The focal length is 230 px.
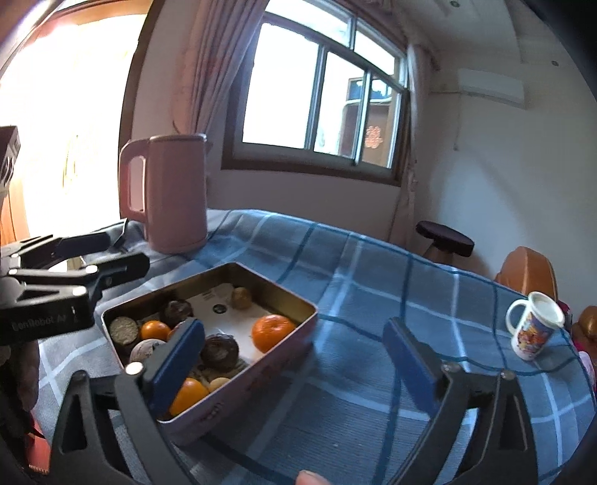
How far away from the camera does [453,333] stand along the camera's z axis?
0.28m

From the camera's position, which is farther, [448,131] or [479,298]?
[448,131]

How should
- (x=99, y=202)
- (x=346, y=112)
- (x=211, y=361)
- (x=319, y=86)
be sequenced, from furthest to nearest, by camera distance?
(x=346, y=112) > (x=319, y=86) > (x=99, y=202) > (x=211, y=361)

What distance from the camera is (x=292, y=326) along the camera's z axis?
9.09 inches

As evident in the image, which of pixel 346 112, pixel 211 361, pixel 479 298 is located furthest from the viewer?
pixel 346 112

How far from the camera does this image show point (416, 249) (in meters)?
2.27

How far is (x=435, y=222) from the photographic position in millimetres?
2167

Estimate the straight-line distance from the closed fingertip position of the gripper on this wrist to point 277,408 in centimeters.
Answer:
10.8

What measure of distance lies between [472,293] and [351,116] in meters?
1.74

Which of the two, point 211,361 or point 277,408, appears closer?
point 277,408

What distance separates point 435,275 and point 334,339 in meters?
0.25

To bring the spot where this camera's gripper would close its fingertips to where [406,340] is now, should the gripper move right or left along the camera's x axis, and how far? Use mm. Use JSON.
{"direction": "right", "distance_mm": 51}

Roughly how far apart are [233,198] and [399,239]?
1879 millimetres

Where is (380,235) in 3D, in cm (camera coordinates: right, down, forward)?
(94.4, -21.1, 229.6)

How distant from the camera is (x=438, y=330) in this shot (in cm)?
28.7

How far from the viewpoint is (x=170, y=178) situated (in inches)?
13.98

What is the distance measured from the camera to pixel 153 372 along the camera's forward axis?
0.07m

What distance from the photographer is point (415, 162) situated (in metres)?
2.02

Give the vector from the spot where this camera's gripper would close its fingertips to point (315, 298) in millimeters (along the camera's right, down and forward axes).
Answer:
(35, 28, 210)

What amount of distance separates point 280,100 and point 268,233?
1181mm

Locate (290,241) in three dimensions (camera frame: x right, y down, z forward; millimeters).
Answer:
(-3, -26, 443)

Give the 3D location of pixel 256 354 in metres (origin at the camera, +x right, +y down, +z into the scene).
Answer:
(-0.037, 0.105, 0.226)

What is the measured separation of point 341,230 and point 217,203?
0.91m

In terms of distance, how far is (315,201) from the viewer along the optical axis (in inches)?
62.12

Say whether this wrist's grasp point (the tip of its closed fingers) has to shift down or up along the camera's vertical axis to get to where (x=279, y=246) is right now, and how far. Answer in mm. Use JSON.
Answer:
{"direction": "up", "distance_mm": 53}

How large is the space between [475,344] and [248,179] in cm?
124.2

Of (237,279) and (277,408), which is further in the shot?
(237,279)
